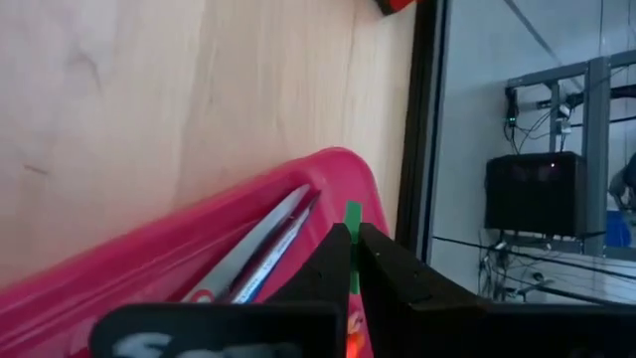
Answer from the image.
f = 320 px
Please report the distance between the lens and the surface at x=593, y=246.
171.6 centimetres
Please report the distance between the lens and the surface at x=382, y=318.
7.3 centimetres
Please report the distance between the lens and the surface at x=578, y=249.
179.7 centimetres
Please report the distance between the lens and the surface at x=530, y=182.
185.1 centimetres
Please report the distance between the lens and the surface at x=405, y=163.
24.4 centimetres
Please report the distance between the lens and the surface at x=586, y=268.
209.9 centimetres
